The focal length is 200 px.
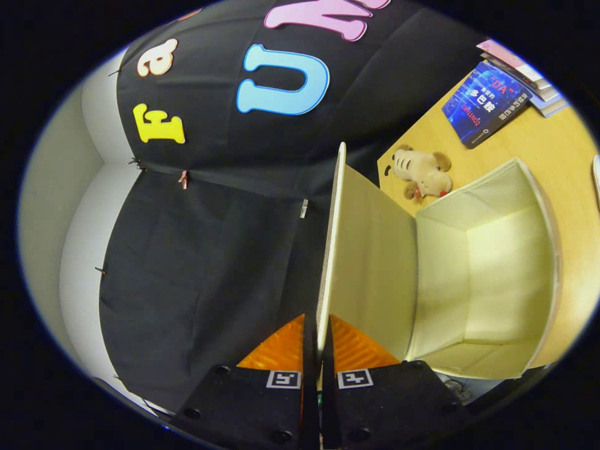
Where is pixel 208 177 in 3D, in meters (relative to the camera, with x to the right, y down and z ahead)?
(-0.540, -0.322, 1.092)

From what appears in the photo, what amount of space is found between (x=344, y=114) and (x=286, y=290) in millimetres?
909

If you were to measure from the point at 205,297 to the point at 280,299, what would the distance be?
358 mm

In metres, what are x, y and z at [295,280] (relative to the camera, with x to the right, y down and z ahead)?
(-0.023, 0.308, 0.955)

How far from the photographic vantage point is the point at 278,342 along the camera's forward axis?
0.096m

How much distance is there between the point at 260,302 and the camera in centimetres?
87.6

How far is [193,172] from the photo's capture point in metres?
1.094

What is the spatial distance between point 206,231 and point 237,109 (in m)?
0.676

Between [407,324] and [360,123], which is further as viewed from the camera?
[360,123]

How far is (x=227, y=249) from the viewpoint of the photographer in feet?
3.156

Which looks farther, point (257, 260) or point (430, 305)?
point (257, 260)

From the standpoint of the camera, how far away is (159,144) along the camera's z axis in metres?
0.890

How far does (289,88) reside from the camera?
0.567m

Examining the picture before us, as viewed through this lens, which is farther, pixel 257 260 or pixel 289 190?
pixel 289 190

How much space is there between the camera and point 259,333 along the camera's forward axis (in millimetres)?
805

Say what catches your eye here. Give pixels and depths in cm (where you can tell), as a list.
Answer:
- wooden table [564,144]
- small plush dog [423,173]: 42.6 cm
- cream fabric storage box [541,207]

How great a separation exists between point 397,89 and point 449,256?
620 millimetres

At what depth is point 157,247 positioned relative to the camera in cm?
87.5
